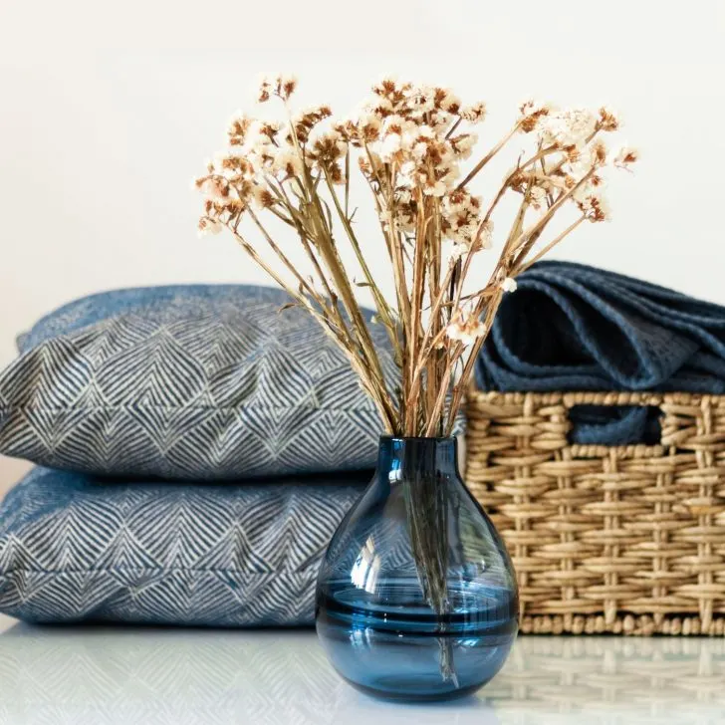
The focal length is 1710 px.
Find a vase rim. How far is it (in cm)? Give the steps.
Pixel: (418, 437)
Opposite edges: (380, 437), (455, 438)
Span in the image = √((455 - 380)² + (438 - 437)²) = 75 px
True span ≈ 5.8 cm
Depth = focal length · true span / span in the image = 1710 · 5.8 / 75 = 132.2 cm
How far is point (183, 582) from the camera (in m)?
1.581
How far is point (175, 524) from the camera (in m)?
1.592
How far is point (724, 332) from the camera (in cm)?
159.3
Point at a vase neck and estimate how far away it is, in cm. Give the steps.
Pixel: (416, 457)
Opposite edges: (377, 458), (455, 457)
Span in the image = √((455 - 377)² + (458 - 457)²) = 78 px
True span ≈ 6.1 cm
Depth = focal length · true span / span in the image = 1710 · 6.1 / 78 = 133.7 cm
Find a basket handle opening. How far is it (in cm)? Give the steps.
Pixel: (615, 424)
Opposite edges: (570, 422), (661, 425)
Span in the image = √((661 - 570)² + (425 - 422)²) = 91 px
True span ≈ 8.6 cm
Depth = focal length · true span / span in the image = 1710 · 8.6 / 91 = 161.6 cm
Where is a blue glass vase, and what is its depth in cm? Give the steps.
Pixel: (416, 582)
Opposite edges: (416, 438), (418, 699)
Span in the image = √((418 - 416)² + (699 - 438)²) = 261 px
True span ≈ 20.2 cm
Depth = focal length · true span / span in the image = 1710 · 20.2 / 261 = 132.3 cm
